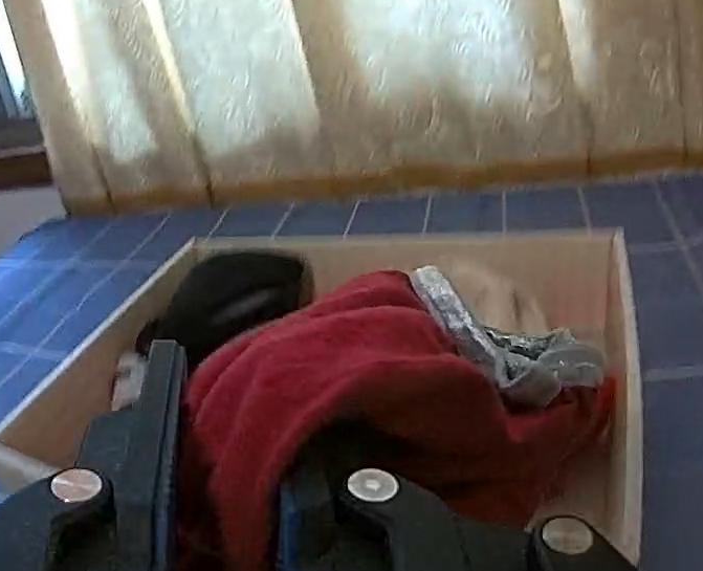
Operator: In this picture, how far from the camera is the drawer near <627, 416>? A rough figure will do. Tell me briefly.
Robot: The drawer near <627, 416> appears at a camera distance of 29 cm.
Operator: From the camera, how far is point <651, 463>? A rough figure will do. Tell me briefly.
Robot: Measured from the camera, point <651, 463> is 36 cm away.
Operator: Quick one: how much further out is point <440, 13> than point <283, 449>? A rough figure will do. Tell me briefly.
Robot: How much farther point <440, 13> is than point <283, 449> from the camera: 54 cm.
